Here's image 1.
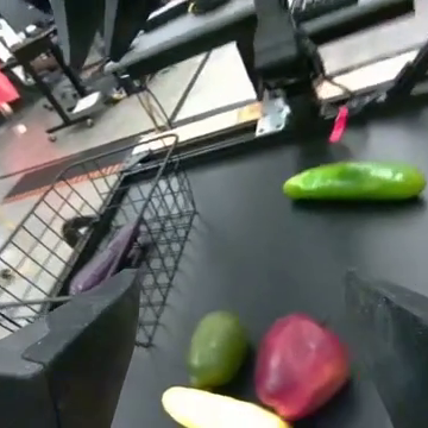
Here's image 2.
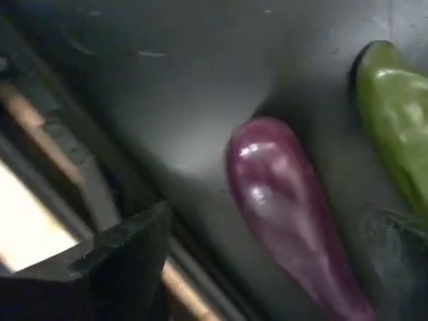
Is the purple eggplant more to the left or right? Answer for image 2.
right

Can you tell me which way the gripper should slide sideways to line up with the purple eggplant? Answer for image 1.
left

